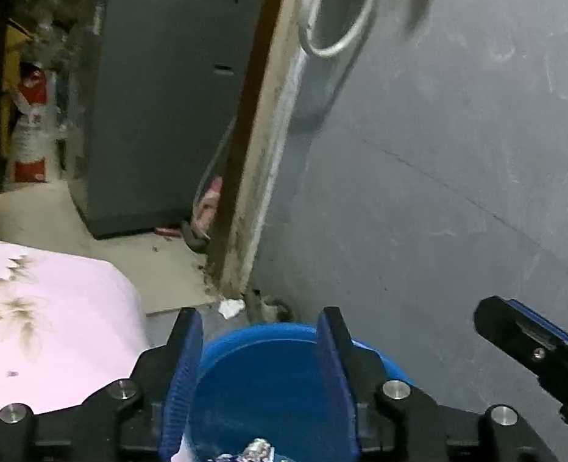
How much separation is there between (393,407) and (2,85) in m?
1.580

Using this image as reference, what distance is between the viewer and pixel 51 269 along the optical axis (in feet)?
0.984

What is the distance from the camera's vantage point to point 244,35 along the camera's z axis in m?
1.065

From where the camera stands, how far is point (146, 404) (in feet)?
0.243

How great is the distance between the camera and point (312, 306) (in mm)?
976

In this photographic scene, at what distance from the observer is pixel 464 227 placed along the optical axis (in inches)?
24.39

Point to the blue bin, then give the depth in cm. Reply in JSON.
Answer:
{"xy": [290, 428], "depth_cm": 50.7}

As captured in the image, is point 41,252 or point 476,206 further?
point 476,206

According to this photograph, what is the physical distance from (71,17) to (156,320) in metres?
1.198

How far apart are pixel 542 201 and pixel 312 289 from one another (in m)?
0.616

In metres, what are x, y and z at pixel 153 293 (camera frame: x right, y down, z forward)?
(-0.372, 0.181, 1.017)

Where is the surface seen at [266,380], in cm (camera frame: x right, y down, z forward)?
(-2.1, 19.2, 45.7)

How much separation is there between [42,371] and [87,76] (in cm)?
102.0

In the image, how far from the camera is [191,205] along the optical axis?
4.192 feet

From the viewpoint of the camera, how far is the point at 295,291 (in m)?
1.026

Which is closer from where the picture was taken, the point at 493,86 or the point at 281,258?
the point at 493,86

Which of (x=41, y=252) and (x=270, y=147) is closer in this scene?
(x=41, y=252)

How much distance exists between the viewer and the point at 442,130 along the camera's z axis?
632 millimetres
